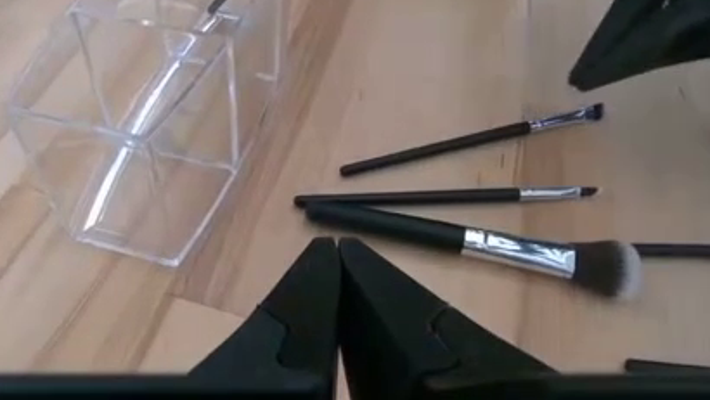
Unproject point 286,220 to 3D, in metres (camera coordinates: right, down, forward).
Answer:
(-0.031, 0.009, 0.247)

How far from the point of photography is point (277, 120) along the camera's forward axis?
11.18 inches

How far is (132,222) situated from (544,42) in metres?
0.262

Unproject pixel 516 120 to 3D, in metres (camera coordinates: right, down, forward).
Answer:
(0.084, -0.042, 0.305)

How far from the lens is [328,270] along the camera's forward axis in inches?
3.50

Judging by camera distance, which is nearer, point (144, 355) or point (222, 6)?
point (144, 355)

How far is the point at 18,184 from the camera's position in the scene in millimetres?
240

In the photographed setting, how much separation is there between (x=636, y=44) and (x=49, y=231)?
0.268 m

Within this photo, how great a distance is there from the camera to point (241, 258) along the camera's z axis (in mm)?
232

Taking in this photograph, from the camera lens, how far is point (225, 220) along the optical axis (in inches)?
9.54

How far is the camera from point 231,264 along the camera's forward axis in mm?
230

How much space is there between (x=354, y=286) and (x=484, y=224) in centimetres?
18.3

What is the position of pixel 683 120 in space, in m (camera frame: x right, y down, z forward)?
(0.174, -0.043, 0.319)

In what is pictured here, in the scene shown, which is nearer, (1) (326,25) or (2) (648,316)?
(2) (648,316)

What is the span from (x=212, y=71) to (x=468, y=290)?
17.6 centimetres

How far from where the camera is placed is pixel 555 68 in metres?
0.335

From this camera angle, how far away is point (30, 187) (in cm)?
24.0

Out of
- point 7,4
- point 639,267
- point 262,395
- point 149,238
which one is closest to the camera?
point 262,395

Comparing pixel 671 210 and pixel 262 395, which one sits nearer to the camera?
pixel 262 395

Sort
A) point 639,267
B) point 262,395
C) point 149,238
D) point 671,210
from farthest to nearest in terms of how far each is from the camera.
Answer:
point 671,210, point 639,267, point 149,238, point 262,395

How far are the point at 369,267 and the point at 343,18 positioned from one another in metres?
0.282

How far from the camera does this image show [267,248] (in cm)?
23.7

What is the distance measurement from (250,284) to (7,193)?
0.121m
